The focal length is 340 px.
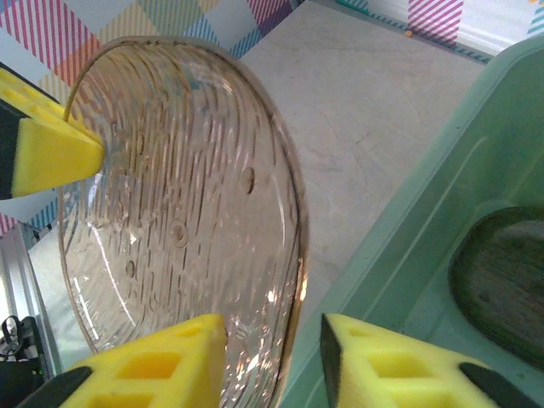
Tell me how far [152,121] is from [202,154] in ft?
0.098

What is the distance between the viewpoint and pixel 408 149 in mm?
427

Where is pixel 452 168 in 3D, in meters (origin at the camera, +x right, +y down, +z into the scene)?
(0.127, -0.025, 0.227)

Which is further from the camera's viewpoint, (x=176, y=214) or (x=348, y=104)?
(x=348, y=104)

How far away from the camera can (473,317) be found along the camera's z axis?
304 mm

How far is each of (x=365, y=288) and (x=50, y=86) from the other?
577 mm

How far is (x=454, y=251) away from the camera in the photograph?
340 mm

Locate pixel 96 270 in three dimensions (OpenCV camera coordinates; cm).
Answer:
(-9.4, 3.6, 18.2)

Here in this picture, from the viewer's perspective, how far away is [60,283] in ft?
1.761

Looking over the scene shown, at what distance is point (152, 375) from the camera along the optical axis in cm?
7.2

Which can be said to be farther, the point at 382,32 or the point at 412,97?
the point at 382,32

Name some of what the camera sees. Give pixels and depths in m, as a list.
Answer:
- dark plate (501, 272): 0.314 m

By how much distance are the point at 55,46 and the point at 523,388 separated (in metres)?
0.707

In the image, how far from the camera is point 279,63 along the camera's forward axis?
585 millimetres

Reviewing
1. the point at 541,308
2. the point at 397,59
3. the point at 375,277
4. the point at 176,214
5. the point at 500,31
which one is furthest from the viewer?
the point at 397,59

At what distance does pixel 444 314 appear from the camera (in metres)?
0.330

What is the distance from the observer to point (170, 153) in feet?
0.472

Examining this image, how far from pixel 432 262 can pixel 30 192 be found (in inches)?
12.72
